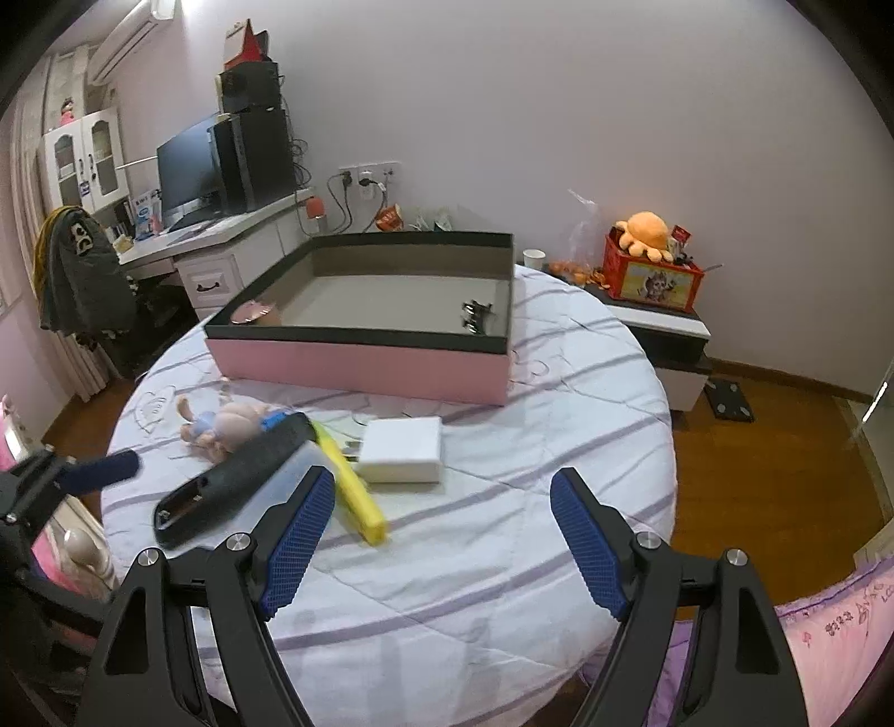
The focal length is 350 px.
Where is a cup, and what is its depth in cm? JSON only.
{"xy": [535, 258], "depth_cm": 106.6}
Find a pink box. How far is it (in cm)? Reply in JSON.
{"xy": [374, 314], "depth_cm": 36.3}
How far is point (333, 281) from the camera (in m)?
0.440
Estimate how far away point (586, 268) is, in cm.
108.3
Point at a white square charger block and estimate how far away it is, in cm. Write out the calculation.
Position in the image: (398, 450)
Endpoints: (359, 450), (440, 450)
Apparent size = 440 - 359 = 81 px
True size ~ 5.1 cm
Distance = focal length * true size / apparent size = 350 * 5.1 / 81 = 22.0 cm
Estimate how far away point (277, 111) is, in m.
0.861
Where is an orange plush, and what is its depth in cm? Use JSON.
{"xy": [643, 231], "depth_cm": 86.9}
